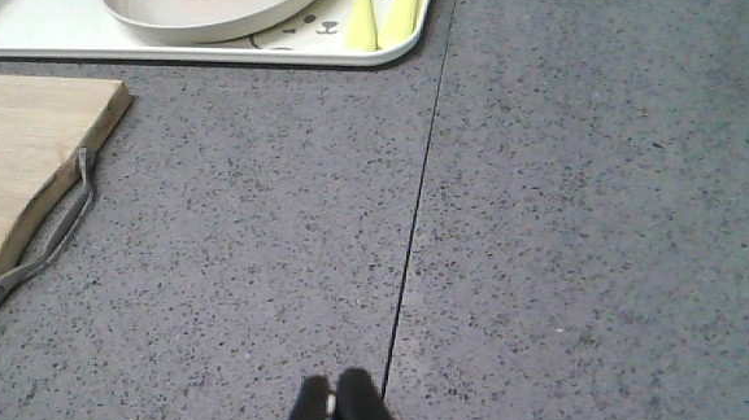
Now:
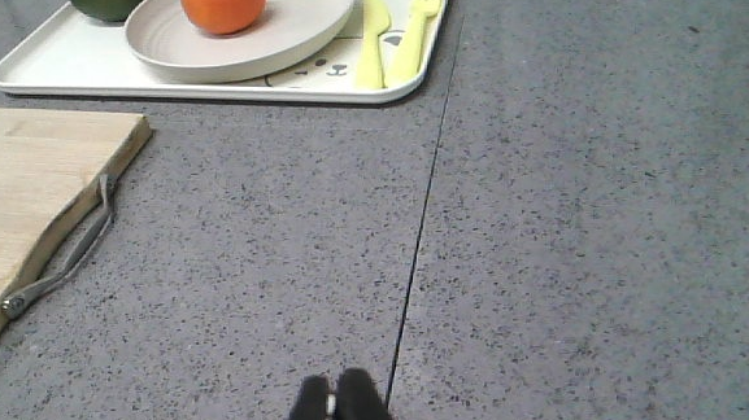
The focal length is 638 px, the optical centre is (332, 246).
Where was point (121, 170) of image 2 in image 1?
[100, 142]
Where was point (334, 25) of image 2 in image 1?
out of view
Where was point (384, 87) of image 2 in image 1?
[378, 48]
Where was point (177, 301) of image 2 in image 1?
[163, 287]
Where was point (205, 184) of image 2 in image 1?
[190, 158]
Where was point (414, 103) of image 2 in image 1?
[409, 65]
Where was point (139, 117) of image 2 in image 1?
[117, 83]
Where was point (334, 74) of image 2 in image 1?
[324, 32]
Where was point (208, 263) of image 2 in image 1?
[195, 246]
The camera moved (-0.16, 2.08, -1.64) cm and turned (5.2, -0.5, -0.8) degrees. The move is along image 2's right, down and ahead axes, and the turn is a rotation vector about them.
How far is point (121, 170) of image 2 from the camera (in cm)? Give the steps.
Same point in image 1: (100, 142)
Lens distortion: small
Without the rotation = (100, 142) rotated by (-5.2, 0.5, 0.8) degrees = (110, 198)
Parallax in y = 198 - 170 = 28 px
Pixels from centre = 198 - 246 = -48 px
Depth = (focal length · move down - pixels from centre · move ahead) / parallax = (638 · 2.08 - (-48) · (-1.64)) / 28 = (1327.04 - 78.72) / 28 = 1248.32 / 28 = 44.6 cm
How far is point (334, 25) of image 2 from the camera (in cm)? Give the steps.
Same point in image 1: out of view, so can't triangulate
Depth by eye ≈ 50.6 cm
